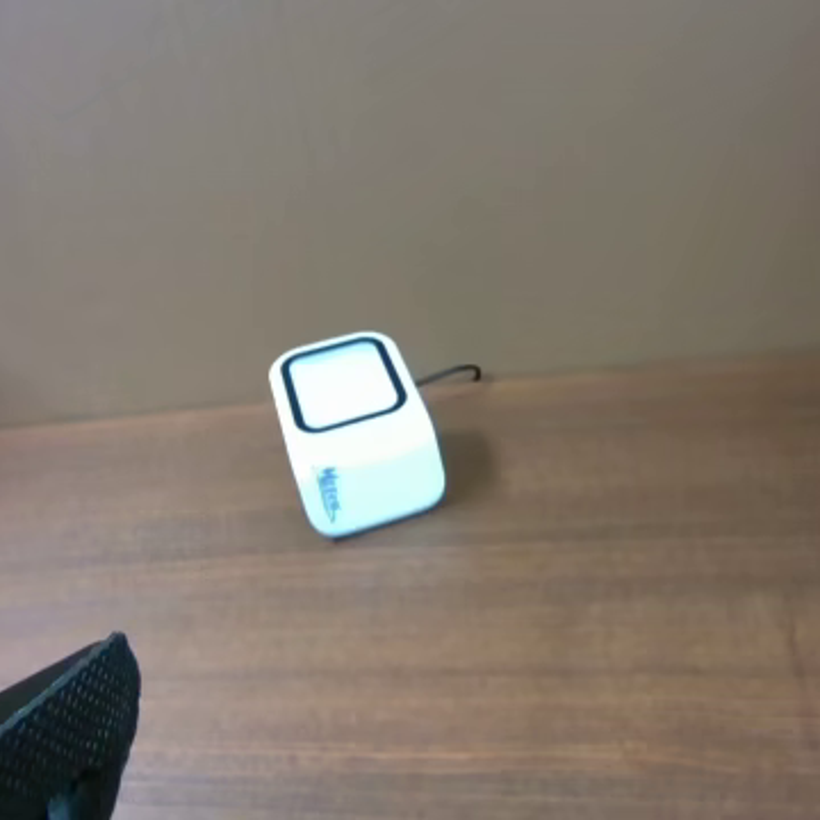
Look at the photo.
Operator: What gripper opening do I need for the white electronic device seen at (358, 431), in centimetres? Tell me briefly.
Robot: Looks like 8.8 centimeters.
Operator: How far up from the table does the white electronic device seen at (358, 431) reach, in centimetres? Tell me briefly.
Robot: It's 8.4 centimeters tall.
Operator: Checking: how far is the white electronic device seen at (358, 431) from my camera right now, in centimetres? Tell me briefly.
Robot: Roughly 45.4 centimeters from the viewpoint.
